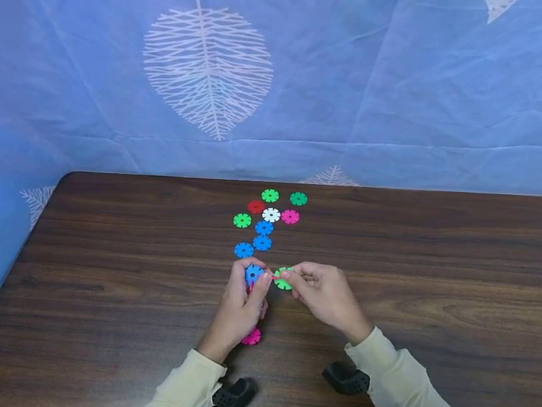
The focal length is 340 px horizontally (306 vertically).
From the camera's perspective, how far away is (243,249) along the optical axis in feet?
1.937

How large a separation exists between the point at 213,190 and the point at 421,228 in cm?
38.9

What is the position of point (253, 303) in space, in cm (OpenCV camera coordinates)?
(-2.2, 14.0, 42.7)

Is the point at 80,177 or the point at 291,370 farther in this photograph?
the point at 80,177

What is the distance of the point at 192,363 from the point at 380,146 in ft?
1.468

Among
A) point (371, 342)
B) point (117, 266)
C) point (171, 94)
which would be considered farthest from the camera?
point (117, 266)

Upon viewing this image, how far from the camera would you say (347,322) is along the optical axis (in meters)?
0.406

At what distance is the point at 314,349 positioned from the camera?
0.499m

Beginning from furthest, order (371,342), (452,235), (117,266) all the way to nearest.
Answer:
(452,235), (117,266), (371,342)

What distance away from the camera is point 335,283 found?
1.408 ft

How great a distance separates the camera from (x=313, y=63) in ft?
1.394

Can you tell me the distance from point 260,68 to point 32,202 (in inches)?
18.93

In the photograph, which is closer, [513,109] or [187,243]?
[513,109]

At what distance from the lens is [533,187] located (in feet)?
2.150

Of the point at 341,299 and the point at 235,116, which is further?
the point at 235,116

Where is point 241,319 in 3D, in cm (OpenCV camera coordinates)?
(-3.6, 15.6, 41.3)

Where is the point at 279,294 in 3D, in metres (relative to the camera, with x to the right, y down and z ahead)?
(0.012, 0.162, 0.550)

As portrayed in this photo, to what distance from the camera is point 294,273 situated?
0.459 metres

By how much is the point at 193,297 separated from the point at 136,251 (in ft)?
0.457

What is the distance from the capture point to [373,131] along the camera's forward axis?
53.8 centimetres

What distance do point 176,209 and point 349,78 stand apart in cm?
38.4

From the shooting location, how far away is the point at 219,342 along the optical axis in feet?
1.325

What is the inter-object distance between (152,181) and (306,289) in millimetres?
405
